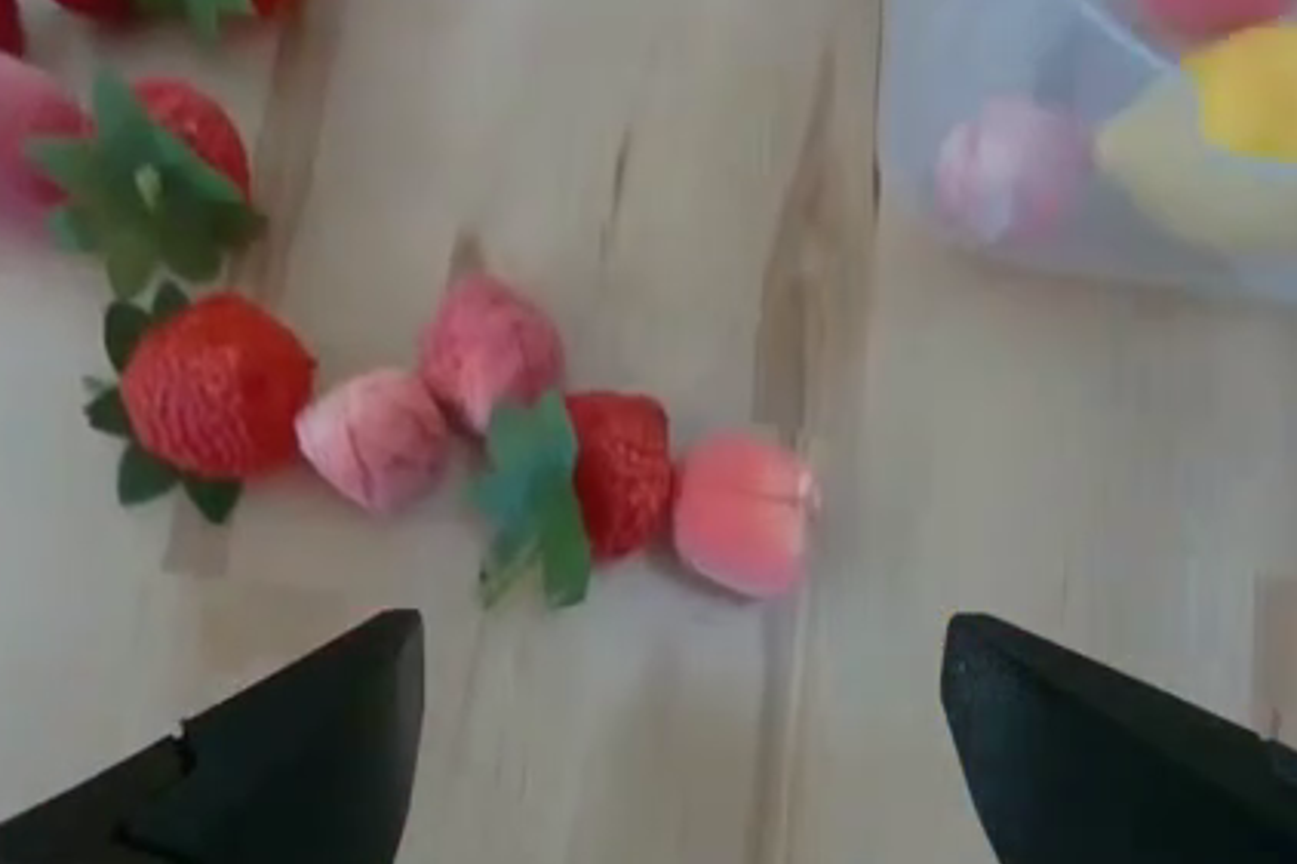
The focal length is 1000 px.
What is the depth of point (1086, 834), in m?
0.081
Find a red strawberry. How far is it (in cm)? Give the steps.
Pixel: (622, 422)
Edge pixels: (616, 394), (630, 553)
Size in the image = sqrt((630 - 616)^2 + (553 - 394)^2) = 160 px
Real size ≈ 2.8 cm
Distance from the camera = focal length * real size / size in the image = 1000 * 2.8 / 160 = 17.5 cm
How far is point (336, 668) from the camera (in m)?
0.089
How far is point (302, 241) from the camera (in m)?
0.201
